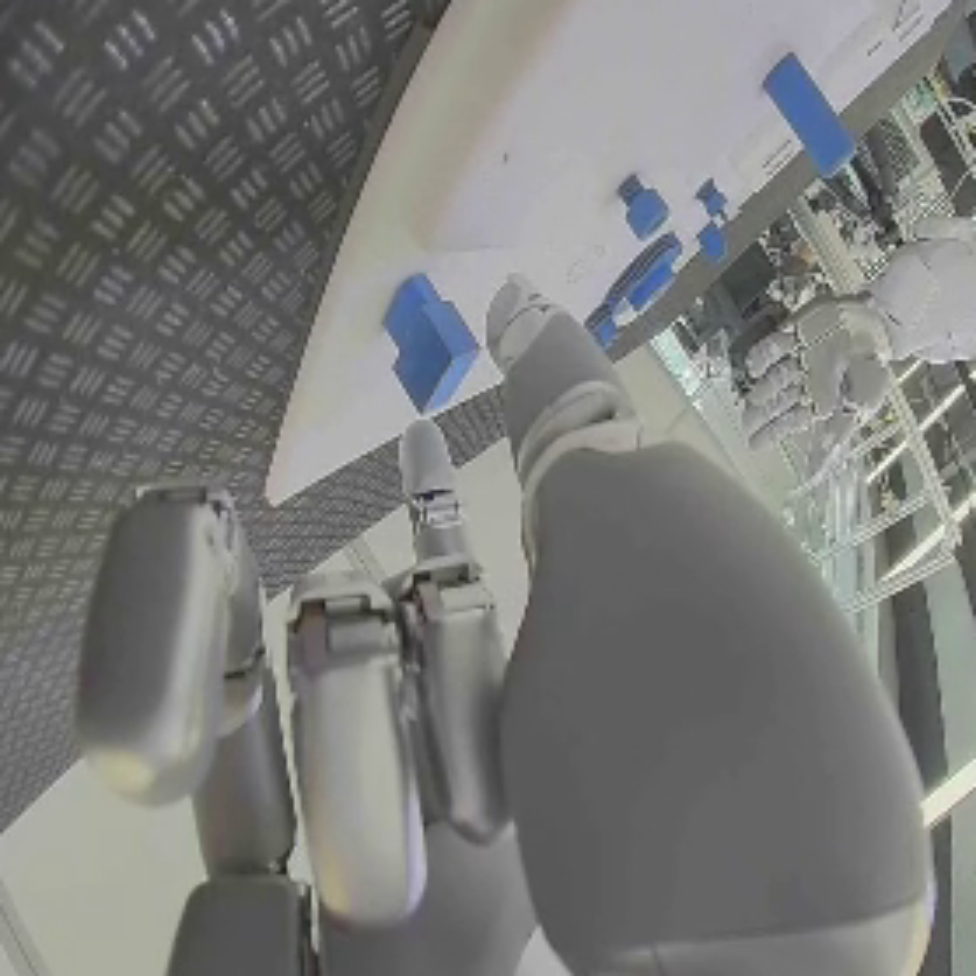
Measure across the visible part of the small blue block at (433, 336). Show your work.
Real span: about 2.1 cm
Endpoints: (395, 360), (464, 319)
Span in pixels = sqrt((464 - 395)^2 + (360 - 319)^2) = 80 px
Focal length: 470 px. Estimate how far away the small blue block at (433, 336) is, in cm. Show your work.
Distance from the camera = focal length * real span / span in pixels = 470 * 2.1 / 80 = 12.3 cm
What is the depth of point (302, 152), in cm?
6.9
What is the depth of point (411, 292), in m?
0.118
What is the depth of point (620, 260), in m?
0.255
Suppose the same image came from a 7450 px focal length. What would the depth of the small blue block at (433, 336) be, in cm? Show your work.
Distance from the camera = focal length * real span / span in pixels = 7450 * 2.1 / 80 = 195.6 cm
